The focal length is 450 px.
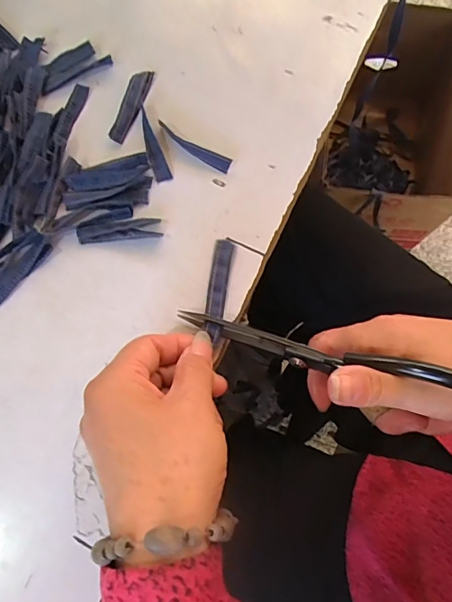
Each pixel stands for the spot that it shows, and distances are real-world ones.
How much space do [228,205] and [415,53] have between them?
1.02m

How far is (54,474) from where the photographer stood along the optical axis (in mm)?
269

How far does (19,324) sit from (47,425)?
66 mm

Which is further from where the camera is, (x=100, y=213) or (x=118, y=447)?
(x=100, y=213)

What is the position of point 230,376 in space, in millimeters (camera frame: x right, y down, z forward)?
(11, 174, 1044)

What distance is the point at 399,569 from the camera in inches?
14.38

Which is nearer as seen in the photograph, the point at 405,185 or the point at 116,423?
the point at 116,423

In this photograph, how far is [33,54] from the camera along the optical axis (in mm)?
329

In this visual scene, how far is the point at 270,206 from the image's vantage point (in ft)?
1.00

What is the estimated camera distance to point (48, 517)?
0.864 feet

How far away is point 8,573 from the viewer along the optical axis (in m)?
0.26

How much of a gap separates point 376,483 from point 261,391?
0.60m

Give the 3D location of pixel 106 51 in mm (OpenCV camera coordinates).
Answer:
(-88, -184, 334)

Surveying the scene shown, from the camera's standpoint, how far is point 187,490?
18.4 centimetres

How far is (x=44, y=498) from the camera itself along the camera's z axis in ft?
0.87

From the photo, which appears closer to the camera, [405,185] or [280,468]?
[280,468]

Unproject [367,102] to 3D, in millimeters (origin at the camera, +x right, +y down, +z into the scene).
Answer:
(363, -508, 1161)

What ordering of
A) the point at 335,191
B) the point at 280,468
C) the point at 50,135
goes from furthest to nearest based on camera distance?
the point at 335,191 > the point at 280,468 > the point at 50,135

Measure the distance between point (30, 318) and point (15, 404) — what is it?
0.05 m

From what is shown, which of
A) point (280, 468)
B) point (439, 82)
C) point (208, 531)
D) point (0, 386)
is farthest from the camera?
point (439, 82)

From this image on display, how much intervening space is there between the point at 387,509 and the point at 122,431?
307 millimetres

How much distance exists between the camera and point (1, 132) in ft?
1.01

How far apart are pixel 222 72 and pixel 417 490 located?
0.38 m
